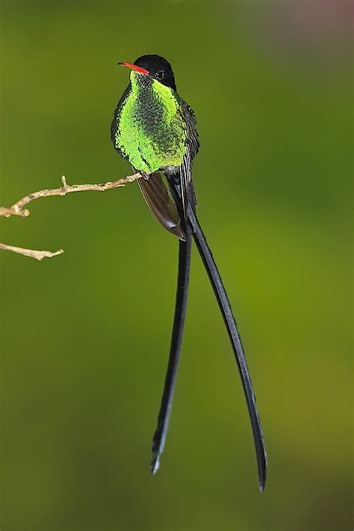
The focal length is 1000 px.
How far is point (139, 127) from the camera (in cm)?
42.9
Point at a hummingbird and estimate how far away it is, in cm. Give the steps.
Position in the image: (173, 207)
Endpoints: (143, 57), (260, 488)
Span in pixels = √((260 − 143)² + (488 − 57)²) = 447 px
Real span ≈ 19.5 cm
Depth = focal length × real span / span in pixels = 1000 × 19.5 / 447 = 43.6 cm
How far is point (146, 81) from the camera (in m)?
0.425
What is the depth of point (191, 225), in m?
0.452
